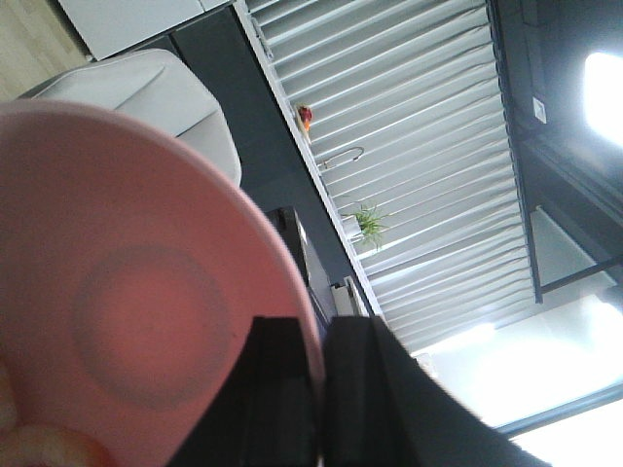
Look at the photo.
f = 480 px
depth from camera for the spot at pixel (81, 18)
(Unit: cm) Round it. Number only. 263
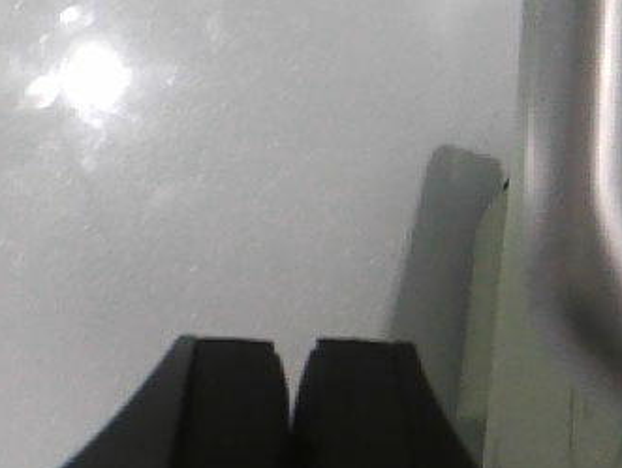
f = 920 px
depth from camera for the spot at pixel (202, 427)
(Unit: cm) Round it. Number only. 10
